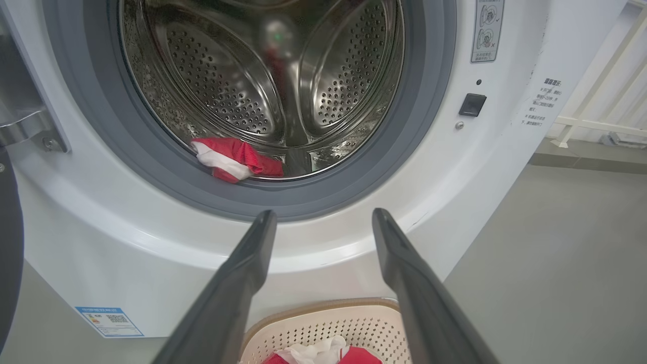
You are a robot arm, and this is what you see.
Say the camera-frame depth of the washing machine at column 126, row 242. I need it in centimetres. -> 28 centimetres
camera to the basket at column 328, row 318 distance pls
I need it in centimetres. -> 40 centimetres
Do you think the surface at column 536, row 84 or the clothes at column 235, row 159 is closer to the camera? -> the surface at column 536, row 84
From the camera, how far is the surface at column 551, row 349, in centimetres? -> 50 centimetres
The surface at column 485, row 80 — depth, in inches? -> 9 inches
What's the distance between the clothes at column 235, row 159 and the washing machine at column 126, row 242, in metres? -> 0.16 metres
